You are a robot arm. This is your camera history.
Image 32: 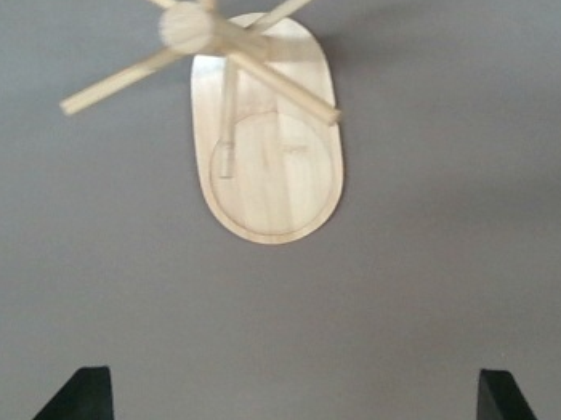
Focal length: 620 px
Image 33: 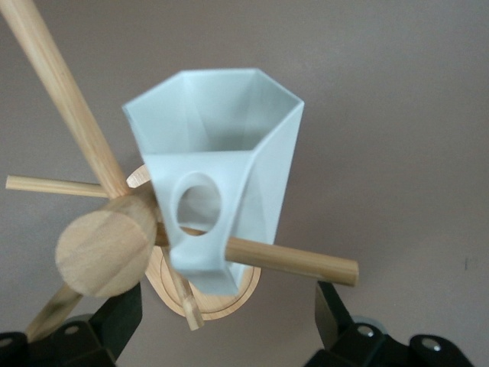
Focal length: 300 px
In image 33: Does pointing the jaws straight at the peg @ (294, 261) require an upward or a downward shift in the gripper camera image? Up.
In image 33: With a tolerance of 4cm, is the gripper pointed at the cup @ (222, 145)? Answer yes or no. No.
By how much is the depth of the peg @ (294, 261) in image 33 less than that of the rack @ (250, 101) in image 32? 47.8cm.
